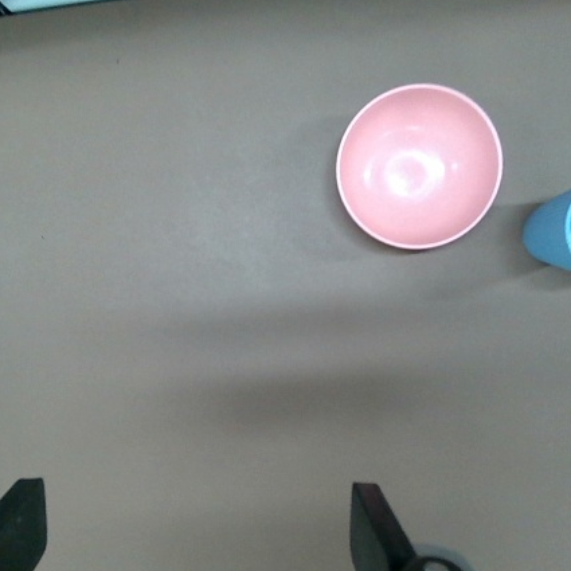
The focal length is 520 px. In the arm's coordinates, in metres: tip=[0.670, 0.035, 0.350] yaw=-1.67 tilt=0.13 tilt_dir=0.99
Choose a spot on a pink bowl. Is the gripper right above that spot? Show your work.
Pink bowl: pixel (419, 153)
Going straight down, the gripper lands at: (264, 344)
Gap right in the picture: about 0.143 m
Gap up in the picture: about 0.176 m
Picture right, in the arm's axes = (cos(yaw), sin(yaw)) = (cos(-1.67), sin(-1.67)) = (-0.099, -0.995)
Picture up, in the arm's axes = (-sin(yaw), cos(yaw)) = (0.995, -0.099)
Move = gap right * picture right + gap up * picture up = 0.143 * (-0.099, -0.995) + 0.176 * (0.995, -0.099) = (0.161, -0.160) m
New position = tip + move = (0.670, 0.035) + (0.161, -0.160) = (0.831, -0.125) m
Length of the move = sqrt(0.161^2 + (-0.160)^2) = 0.227 m
Lined up (within 0.02 m)? 0.227 >= 0.02, so no
